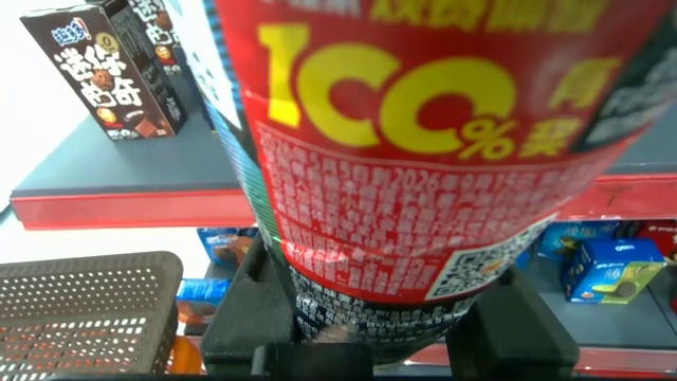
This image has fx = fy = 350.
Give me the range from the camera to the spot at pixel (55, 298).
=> ~0.390 m
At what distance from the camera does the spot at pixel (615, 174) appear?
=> ~0.287 m
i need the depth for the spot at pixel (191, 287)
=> ~0.605 m
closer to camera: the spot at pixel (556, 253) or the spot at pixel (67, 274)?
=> the spot at pixel (67, 274)
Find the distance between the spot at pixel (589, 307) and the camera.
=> ~0.563 m
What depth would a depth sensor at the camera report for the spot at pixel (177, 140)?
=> ~0.389 m
